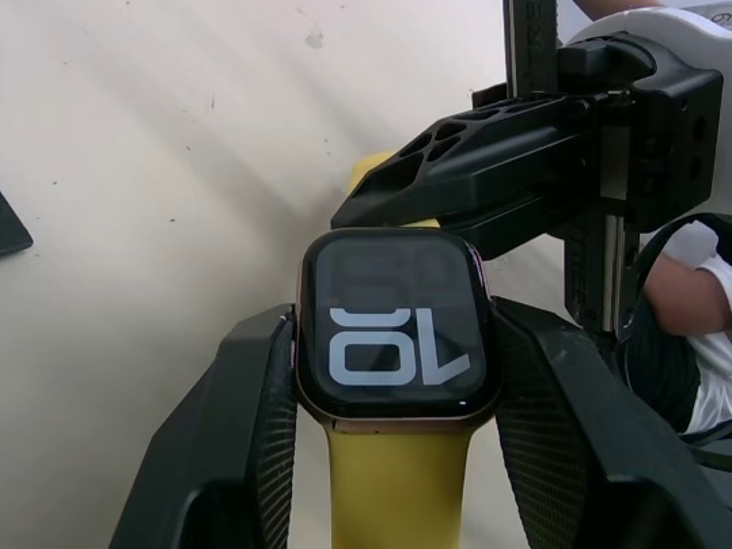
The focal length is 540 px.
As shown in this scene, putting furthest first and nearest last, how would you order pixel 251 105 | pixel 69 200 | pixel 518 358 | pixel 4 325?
pixel 251 105
pixel 69 200
pixel 4 325
pixel 518 358

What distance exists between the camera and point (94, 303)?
0.14 metres

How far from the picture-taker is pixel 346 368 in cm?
8.6

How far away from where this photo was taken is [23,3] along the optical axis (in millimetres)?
165

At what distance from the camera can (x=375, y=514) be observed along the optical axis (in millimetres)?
87

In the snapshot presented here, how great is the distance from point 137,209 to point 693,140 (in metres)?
0.15

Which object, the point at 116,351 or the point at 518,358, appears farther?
the point at 116,351

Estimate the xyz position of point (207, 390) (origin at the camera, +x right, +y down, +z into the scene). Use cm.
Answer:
(-2.1, 1.5, 7.1)

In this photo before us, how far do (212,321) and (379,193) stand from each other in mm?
71

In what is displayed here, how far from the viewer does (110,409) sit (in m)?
0.13

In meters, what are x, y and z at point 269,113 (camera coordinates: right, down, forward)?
(-0.041, -0.067, 0.221)

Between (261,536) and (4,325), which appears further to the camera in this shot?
(4,325)

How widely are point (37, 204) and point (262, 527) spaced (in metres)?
0.12

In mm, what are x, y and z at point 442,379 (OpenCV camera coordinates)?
(12, 17, 85)

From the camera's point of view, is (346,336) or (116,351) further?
(116,351)

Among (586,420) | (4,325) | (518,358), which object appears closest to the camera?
(586,420)

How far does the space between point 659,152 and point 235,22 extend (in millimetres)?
189

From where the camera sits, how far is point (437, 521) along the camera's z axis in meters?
0.09

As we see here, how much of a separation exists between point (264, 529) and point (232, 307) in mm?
106

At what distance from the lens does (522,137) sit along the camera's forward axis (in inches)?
4.92

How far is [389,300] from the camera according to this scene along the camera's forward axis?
3.67 inches

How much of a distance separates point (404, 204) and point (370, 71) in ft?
0.69

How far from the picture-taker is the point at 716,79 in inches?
5.14
